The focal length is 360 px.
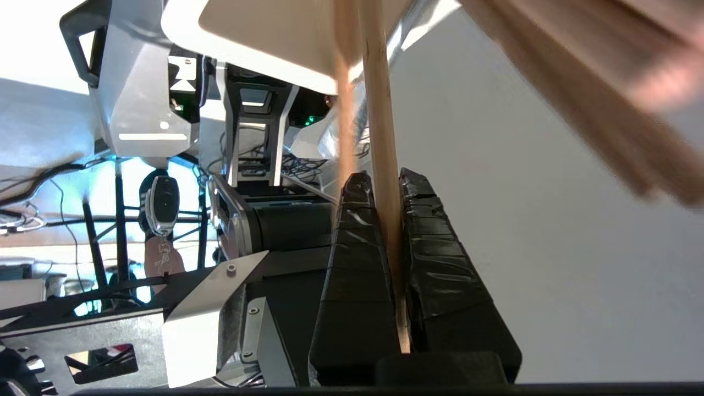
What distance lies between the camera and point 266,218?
0.48 metres

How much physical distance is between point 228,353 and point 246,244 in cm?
13.3

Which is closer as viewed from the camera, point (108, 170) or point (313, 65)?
point (313, 65)

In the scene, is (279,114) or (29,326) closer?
(29,326)

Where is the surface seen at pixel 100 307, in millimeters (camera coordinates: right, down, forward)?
(-238, 100, 334)

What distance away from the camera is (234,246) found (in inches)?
19.25

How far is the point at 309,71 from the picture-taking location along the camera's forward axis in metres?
0.15

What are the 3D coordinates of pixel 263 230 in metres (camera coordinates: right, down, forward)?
(-0.116, 0.036, 0.469)

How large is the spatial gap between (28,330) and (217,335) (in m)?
0.16

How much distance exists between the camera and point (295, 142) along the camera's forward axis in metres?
0.90

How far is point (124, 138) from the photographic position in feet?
2.41

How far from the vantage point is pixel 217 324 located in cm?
36.9

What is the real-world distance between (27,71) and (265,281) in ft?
2.94

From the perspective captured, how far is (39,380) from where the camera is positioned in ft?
1.07

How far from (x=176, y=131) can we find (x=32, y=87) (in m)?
0.47

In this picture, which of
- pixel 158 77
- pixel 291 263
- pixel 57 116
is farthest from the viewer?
pixel 57 116

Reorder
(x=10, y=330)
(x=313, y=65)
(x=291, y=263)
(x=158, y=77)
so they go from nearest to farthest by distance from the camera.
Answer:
(x=313, y=65)
(x=10, y=330)
(x=291, y=263)
(x=158, y=77)

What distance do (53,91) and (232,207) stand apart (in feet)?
2.49

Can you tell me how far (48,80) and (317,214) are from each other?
0.85 metres

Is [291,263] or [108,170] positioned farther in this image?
[108,170]

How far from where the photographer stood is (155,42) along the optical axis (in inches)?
20.54

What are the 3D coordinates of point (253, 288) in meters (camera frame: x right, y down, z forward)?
(-0.105, 0.092, 0.380)

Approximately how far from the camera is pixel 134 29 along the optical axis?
1.641ft
